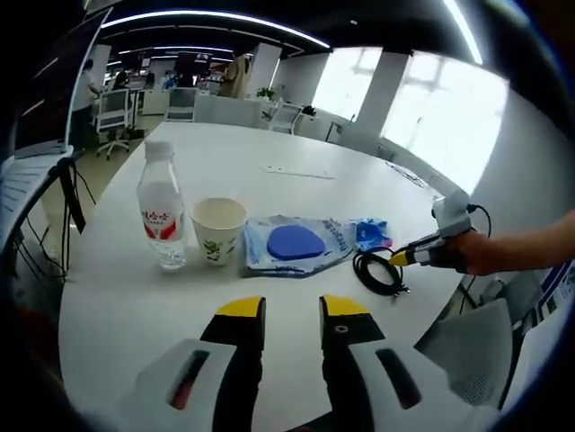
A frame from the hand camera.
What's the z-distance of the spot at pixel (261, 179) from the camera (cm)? 52.0 centimeters
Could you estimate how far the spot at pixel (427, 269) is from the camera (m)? 0.405 meters
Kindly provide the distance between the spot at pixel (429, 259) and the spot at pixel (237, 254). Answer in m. 0.336 meters
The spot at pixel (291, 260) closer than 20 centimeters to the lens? no
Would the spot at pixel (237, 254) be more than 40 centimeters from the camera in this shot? no
